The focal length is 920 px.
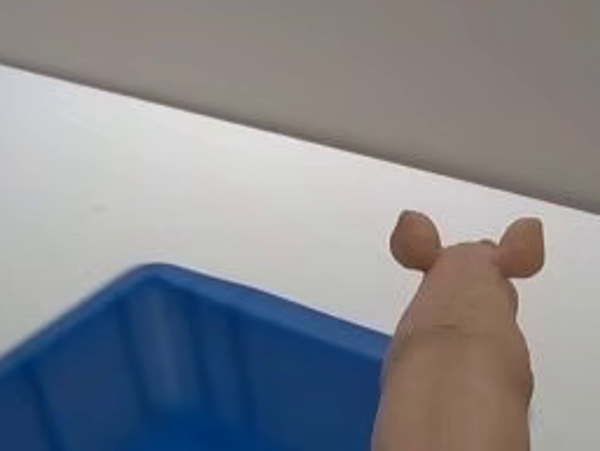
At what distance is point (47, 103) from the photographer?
0.712m

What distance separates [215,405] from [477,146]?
257mm

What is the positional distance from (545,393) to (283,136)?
0.992 ft

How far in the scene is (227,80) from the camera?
0.661 m

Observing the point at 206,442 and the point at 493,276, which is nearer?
the point at 493,276

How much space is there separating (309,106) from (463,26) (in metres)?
0.133

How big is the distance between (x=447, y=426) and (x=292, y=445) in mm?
232

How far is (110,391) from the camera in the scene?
0.380 meters

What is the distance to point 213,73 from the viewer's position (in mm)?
666

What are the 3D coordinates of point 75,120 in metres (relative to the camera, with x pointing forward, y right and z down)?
(0.685, -0.157, -0.073)

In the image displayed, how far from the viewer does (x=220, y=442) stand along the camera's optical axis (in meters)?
0.390

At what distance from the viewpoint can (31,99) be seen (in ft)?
2.370

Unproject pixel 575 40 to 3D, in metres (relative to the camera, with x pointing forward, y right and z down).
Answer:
(0.499, 0.151, -0.101)

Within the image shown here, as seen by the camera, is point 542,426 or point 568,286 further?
point 568,286

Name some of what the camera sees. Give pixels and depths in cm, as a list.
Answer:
- pale pink plastic pig figurine [449,398]: 15.8 cm

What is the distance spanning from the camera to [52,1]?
0.727m

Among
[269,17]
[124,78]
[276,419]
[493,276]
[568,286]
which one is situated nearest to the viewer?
[493,276]

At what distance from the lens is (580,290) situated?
0.466 m
